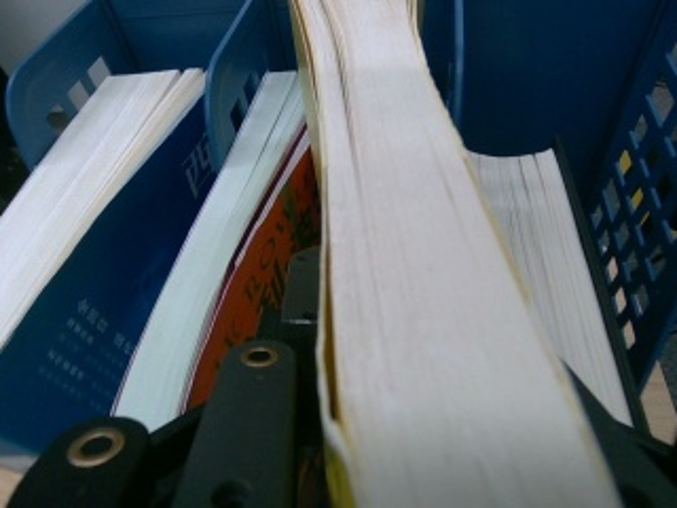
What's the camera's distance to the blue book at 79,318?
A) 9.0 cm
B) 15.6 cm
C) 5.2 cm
B) 15.6 cm
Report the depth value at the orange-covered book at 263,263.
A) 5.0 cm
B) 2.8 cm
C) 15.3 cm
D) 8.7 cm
C) 15.3 cm
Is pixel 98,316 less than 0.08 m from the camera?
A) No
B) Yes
A) No
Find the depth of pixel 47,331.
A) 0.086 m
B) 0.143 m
B) 0.143 m
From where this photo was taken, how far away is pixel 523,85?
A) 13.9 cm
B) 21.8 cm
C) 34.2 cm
B) 21.8 cm
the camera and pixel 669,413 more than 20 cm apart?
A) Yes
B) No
A) Yes
